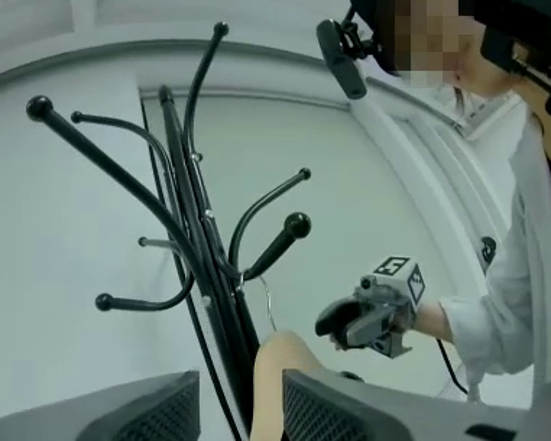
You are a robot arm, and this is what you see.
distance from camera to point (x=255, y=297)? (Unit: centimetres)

about 71.4 centimetres

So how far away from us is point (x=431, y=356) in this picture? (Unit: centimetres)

about 91.1 centimetres

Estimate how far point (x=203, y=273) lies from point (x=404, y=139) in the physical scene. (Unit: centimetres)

about 189.8 centimetres

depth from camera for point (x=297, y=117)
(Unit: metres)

about 1.442 metres

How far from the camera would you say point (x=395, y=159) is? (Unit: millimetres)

about 1615 millimetres

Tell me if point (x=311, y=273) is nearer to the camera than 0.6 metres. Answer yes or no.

no

